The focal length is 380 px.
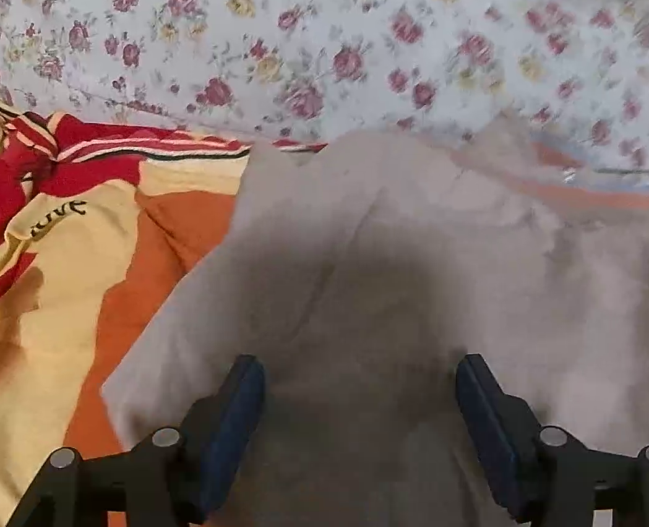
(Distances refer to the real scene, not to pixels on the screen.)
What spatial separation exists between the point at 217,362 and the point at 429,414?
7.6 centimetres

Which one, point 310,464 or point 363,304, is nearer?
point 310,464

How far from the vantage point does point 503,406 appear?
86 millimetres

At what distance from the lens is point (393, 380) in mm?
127

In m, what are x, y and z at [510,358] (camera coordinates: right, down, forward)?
(0.072, 0.038, 0.133)

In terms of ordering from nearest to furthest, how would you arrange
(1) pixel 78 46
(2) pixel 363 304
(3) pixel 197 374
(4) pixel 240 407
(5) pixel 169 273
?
(4) pixel 240 407 → (3) pixel 197 374 → (2) pixel 363 304 → (5) pixel 169 273 → (1) pixel 78 46

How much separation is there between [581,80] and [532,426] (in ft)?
1.152

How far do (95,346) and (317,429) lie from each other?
0.417 ft

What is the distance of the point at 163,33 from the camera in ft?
0.859

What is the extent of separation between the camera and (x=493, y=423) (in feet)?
0.270

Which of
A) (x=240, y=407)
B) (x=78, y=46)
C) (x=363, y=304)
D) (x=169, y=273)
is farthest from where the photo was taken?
(x=78, y=46)

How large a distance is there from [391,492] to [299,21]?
0.313m

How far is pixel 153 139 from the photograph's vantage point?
297 mm

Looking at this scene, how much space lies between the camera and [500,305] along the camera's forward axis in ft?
0.489

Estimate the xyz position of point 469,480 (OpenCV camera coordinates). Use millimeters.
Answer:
(46, 71, 103)

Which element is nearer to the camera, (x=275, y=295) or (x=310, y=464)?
(x=310, y=464)

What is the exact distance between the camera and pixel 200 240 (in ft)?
0.752

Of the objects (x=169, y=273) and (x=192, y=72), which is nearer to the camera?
(x=169, y=273)

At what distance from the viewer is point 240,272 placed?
152 mm

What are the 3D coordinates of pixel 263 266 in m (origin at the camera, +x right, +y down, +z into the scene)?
(-0.025, 0.001, 0.156)

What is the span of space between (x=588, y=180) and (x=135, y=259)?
34.4 cm

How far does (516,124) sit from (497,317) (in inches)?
8.36

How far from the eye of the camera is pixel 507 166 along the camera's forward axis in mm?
262
